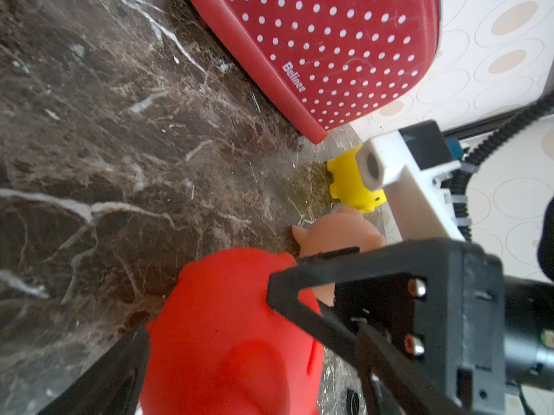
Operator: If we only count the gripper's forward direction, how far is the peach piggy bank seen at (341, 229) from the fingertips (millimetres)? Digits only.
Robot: 169
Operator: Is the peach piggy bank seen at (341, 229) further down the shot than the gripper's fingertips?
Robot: no
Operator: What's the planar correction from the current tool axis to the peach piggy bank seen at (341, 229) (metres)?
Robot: 0.105 to the right / 0.057 down
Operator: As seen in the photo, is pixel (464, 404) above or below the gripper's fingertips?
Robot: below
